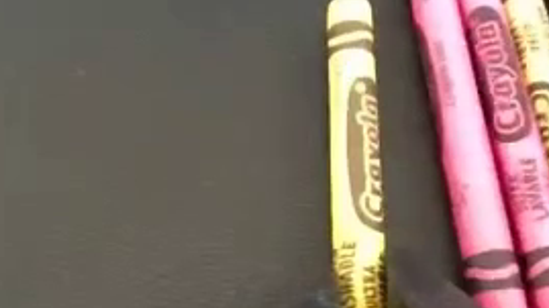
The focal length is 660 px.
estimated 3D distance, the spot at 243,278 to the single yellow crayon at 356,149: 2.8 centimeters.
sensor-to-single yellow crayon at 356,149 distance: 11.0 centimeters.
the spot at 196,58 / the spot at 239,92 distance: 1.0 centimeters.
